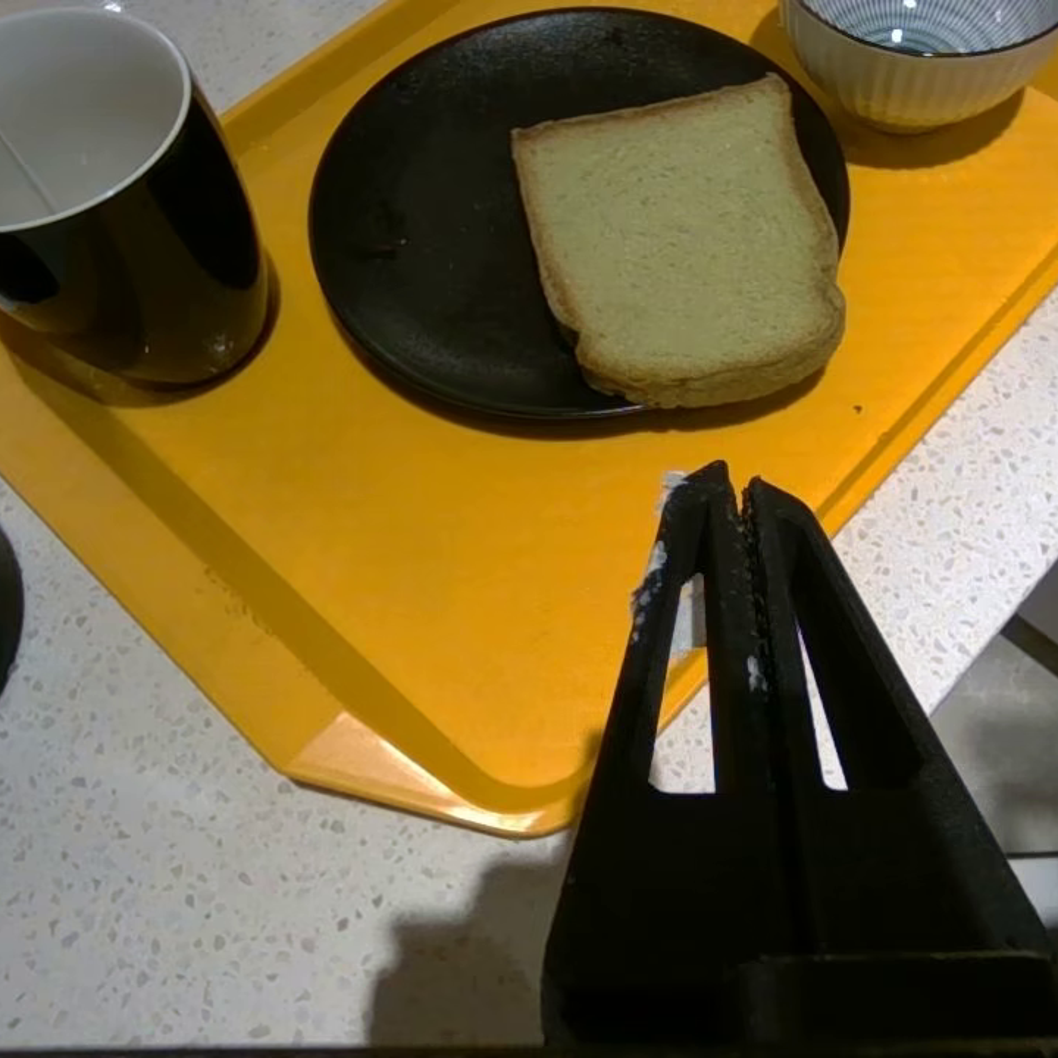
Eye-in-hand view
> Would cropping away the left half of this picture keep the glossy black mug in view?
No.
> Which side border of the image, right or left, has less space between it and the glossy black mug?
Left.
